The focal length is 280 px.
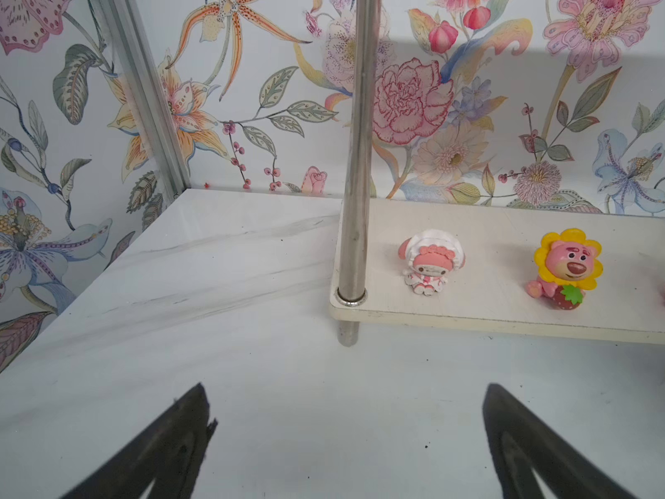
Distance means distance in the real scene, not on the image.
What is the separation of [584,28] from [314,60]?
422 mm

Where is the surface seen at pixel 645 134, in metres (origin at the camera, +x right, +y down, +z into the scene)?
(0.575, -0.197, 0.476)

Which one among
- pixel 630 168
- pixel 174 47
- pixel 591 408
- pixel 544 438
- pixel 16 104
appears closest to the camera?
pixel 544 438

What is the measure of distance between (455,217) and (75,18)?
0.566m

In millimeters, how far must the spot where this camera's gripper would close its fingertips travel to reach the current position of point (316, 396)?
188

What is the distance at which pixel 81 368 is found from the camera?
288 millimetres

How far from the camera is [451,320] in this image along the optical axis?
25.2cm

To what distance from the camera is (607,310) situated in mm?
253

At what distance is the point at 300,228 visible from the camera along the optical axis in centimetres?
46.6

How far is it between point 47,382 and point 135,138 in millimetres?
374

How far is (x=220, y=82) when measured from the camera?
49.1 centimetres

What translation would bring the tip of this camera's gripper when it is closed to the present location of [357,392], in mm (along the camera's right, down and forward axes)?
(19, 78, 171)

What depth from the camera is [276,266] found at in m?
0.397

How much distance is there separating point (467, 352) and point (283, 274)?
0.789 feet

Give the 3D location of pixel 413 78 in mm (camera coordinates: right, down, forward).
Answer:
(139, -272, 462)

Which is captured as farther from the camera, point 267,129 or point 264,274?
point 267,129

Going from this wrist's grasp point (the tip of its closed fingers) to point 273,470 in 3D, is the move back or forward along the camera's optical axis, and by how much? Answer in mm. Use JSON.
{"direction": "forward", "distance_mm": 128}

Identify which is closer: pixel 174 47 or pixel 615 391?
pixel 615 391

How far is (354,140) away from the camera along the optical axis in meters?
0.176

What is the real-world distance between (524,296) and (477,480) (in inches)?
6.15

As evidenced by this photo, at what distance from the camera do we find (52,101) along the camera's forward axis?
0.365 metres

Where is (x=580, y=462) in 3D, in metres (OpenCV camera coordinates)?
(0.056, 0.045, 0.061)

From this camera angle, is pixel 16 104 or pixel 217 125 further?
pixel 217 125

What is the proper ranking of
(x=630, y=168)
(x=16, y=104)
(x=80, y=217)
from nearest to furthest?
(x=16, y=104), (x=80, y=217), (x=630, y=168)

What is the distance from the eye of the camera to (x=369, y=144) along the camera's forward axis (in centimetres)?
17.8

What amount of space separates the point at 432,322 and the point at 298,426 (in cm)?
14.6

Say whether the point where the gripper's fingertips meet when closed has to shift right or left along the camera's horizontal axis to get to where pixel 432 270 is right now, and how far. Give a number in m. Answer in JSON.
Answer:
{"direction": "right", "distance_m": 0.085}
